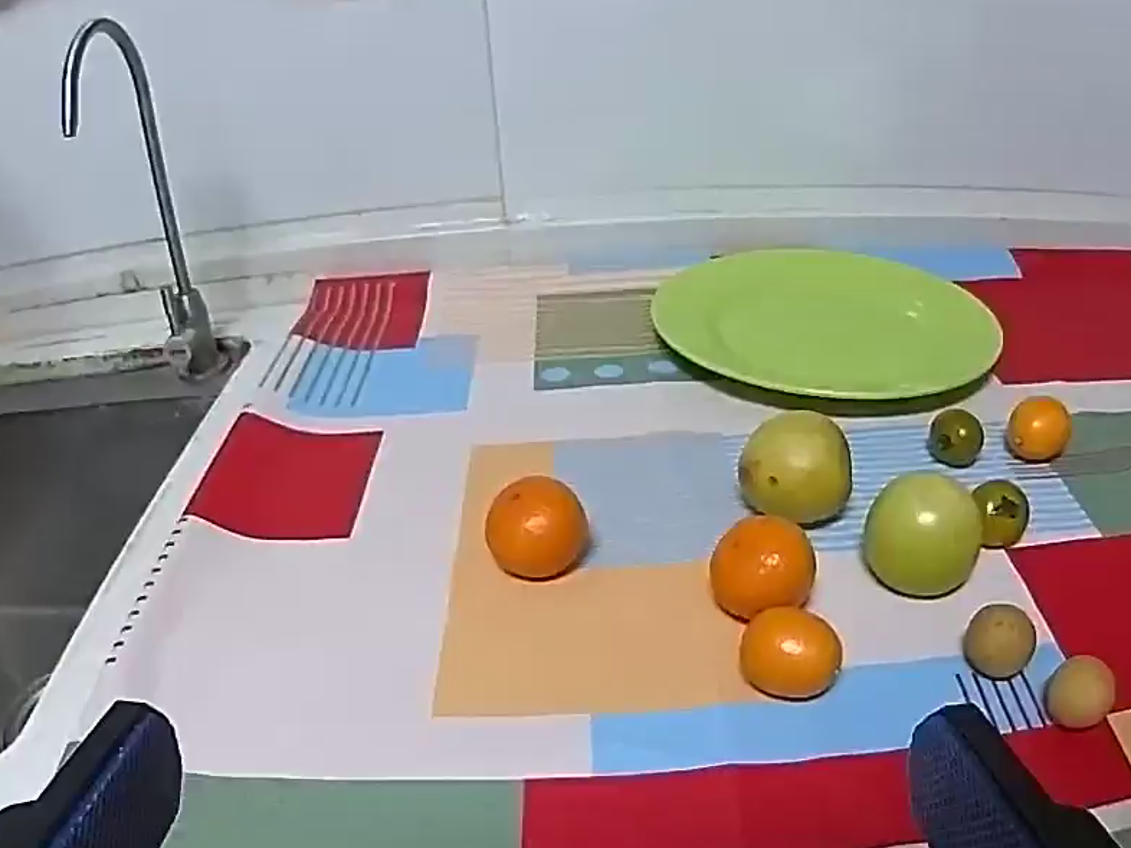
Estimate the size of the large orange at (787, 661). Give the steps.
Physical size: about 3.0 cm
Opposite edges: (776, 695), (804, 610)
Size in the image = sqrt((804 - 776)^2 + (695 - 610)^2) = 89 px
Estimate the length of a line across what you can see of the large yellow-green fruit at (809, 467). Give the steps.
Physical size: about 4.8 cm
Opposite edges: (738, 467), (851, 467)
Size in the image = 851 - 738 = 113 px
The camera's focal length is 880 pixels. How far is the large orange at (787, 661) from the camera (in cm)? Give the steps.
Distance = focal length * physical size / size in the image = 880 * 3.0 / 89 = 29.7 cm
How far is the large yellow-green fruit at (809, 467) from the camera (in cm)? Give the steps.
Distance = focal length * physical size / size in the image = 880 * 4.8 / 113 = 37.4 cm
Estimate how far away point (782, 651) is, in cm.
28.4
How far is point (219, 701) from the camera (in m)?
0.307
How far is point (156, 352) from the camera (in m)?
0.610
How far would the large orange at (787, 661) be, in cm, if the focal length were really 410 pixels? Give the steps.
Distance = focal length * physical size / size in the image = 410 * 3.0 / 89 = 13.8 cm
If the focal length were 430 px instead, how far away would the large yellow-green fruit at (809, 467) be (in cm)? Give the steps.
Distance = focal length * physical size / size in the image = 430 * 4.8 / 113 = 18.3 cm
